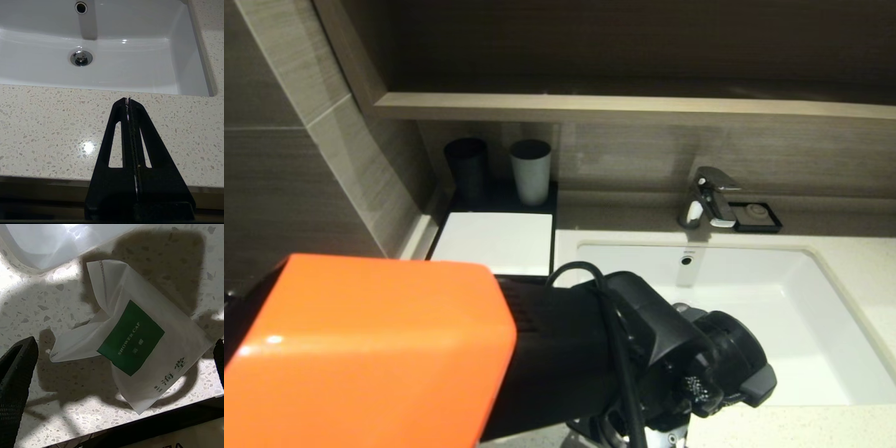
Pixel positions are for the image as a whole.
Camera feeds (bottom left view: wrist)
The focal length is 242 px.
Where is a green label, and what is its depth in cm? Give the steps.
Position in the image: (130, 336)
Edges: (113, 364), (148, 315)
Span in the image = √((148 - 113)² + (364 - 315)²) = 60 px
Actual span ≈ 2.9 cm
Distance = focal length × actual span / span in the image = 242 × 2.9 / 60 = 11.7 cm
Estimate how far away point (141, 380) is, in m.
0.135
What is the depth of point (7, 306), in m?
0.140
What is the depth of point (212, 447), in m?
0.252
